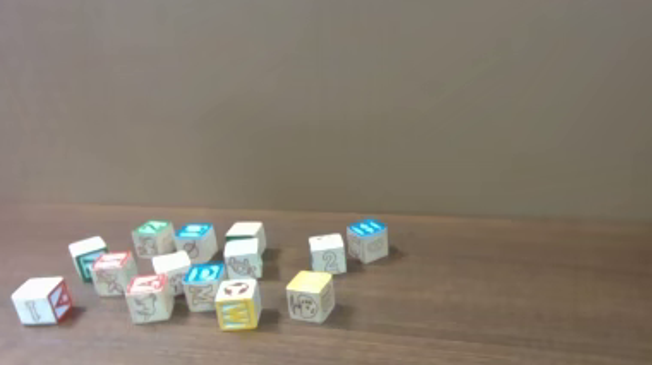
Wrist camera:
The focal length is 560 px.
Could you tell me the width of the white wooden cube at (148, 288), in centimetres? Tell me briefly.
The width of the white wooden cube at (148, 288) is 3.7 centimetres.
